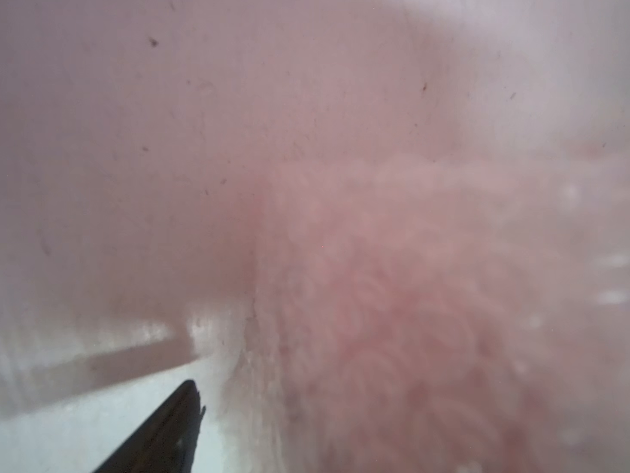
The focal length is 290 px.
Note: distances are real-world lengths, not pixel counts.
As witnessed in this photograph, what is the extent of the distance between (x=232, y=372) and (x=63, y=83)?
10.0 centimetres

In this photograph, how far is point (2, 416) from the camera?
8.3cm

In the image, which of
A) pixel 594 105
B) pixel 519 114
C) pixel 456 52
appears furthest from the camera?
pixel 594 105

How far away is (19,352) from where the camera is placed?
8.0 cm

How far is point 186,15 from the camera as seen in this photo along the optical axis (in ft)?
0.24

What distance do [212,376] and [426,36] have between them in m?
0.14

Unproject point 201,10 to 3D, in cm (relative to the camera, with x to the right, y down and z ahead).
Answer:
(-3.0, -5.5, 7.4)

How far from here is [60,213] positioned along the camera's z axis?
0.07 m

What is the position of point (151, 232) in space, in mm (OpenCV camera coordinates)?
(-49, -1, 85)

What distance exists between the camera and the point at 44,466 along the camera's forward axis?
0.304 ft

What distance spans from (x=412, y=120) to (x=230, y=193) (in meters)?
0.07

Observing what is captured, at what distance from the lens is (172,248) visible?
0.09 m

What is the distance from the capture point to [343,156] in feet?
0.34

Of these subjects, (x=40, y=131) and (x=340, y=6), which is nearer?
(x=40, y=131)

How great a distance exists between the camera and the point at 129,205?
8.0 cm

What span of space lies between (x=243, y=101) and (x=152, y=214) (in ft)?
0.14

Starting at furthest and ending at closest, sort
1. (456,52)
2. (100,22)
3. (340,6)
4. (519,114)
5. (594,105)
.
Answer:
(594,105) > (519,114) > (456,52) > (340,6) > (100,22)

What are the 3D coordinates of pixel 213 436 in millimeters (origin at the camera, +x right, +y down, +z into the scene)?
(-43, 78, 119)

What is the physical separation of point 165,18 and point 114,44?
14mm

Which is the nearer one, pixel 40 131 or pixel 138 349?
pixel 40 131

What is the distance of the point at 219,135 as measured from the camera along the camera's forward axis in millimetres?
84

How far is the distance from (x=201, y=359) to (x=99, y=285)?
1.68 inches

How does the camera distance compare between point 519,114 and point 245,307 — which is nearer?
point 245,307
